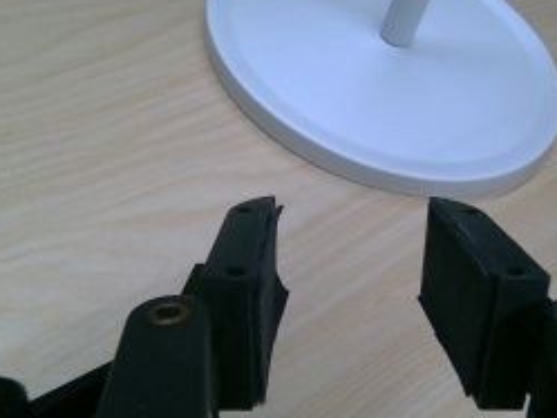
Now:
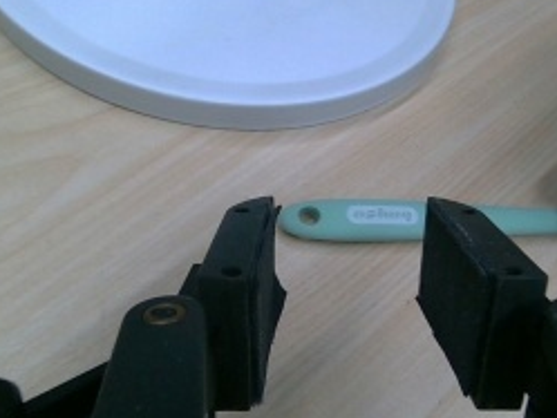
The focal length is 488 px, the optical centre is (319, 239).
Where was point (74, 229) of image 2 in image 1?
[285, 252]
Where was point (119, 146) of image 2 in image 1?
[314, 194]
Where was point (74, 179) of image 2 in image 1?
[284, 215]
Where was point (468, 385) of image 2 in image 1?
on the gripper
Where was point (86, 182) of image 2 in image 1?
[292, 218]
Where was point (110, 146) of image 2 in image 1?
[308, 193]
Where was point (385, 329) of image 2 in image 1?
hidden
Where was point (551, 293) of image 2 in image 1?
out of view
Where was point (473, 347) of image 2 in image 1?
on the gripper
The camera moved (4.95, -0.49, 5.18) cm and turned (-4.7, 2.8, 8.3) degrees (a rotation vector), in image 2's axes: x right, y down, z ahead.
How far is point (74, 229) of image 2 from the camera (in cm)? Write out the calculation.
In image 1: (285, 252)
Lens distortion: small
Corrected for the turn = (285, 252) rotated by (4.7, -2.8, -8.3) degrees = (260, 219)
Shift in x = 260 - 74 = 186 px
Pixels from centre = 260 - 319 = -59 px
Depth = (focal length * move right - pixels from centre * move ahead) / shift = (488 * 4.95 - (-59) * 5.18) / 186 = (2415.6 - (-305.62)) / 186 = 2721.22 / 186 = 14.6 cm
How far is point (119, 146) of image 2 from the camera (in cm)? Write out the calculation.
In image 1: (314, 194)
Lens distortion: small
Corrected for the turn = (314, 194) rotated by (4.7, -2.8, -8.3) degrees = (281, 156)
Shift in x = 281 - 119 = 162 px
Pixels from centre = 281 - 319 = -38 px
Depth = (focal length * move right - pixels from centre * move ahead) / shift = (488 * 4.95 - (-38) * 5.18) / 162 = (2415.6 - (-196.84)) / 162 = 2612.44 / 162 = 16.1 cm
